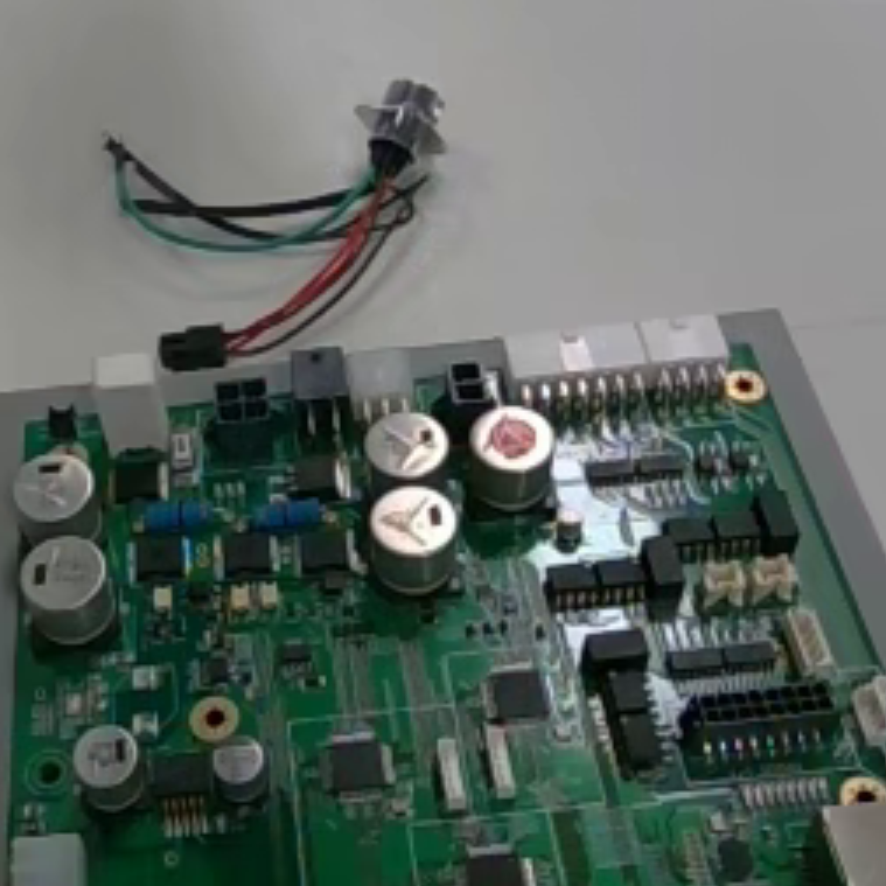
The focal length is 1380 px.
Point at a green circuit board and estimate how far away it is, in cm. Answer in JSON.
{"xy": [478, 786], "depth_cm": 26.0}
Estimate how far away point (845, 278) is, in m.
0.534
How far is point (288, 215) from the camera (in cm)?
57.6
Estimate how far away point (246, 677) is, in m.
0.279
